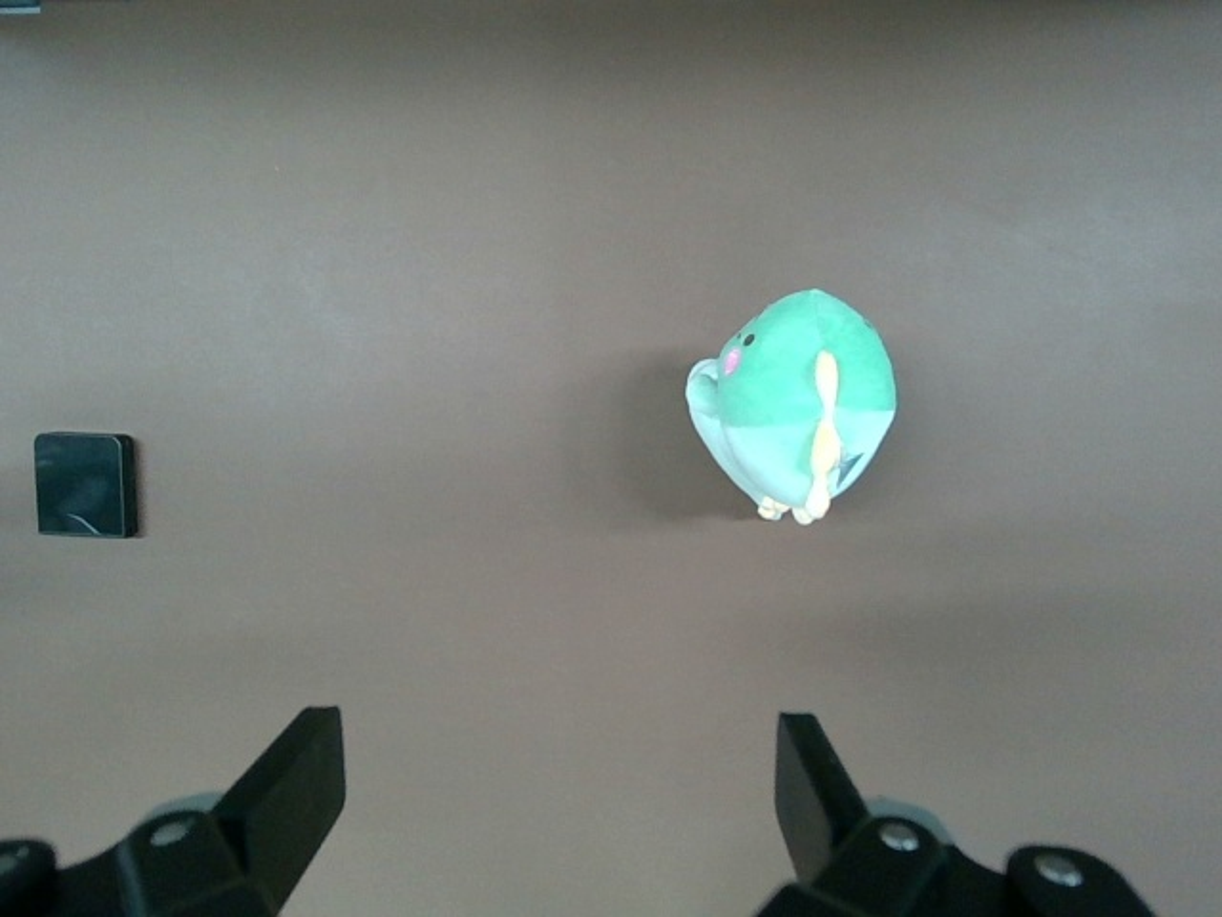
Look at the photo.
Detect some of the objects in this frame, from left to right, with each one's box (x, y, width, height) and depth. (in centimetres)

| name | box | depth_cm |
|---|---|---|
| black square box | [34, 432, 103, 107] | 59.5 |
| green plush toy | [687, 290, 210, 235] | 41.0 |

